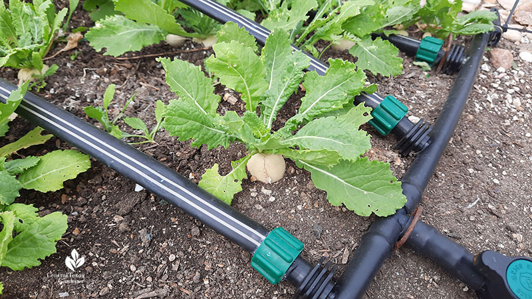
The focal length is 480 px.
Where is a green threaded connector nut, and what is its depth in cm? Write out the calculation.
Position in the image: (276, 254)
Edge pixels: (262, 275), (290, 234)
Size in pixels = sqrt((290 - 262)^2 + (275 - 234)^2) = 50 px
Real size ≈ 3.6 cm
Depth = focal length * real size / size in pixels = 480 * 3.6 / 50 = 34.6 cm
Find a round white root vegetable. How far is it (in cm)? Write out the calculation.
Position in the image: (266, 167)
Edge pixels: (246, 165), (285, 169)
Size in pixels = sqrt((285 - 246)^2 + (169 - 165)^2) = 39 px
Real size ≈ 3.4 cm
Depth = focal length * real size / size in pixels = 480 * 3.4 / 39 = 41.8 cm
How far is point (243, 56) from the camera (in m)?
0.39
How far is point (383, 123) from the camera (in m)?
0.44
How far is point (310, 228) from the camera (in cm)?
39.8
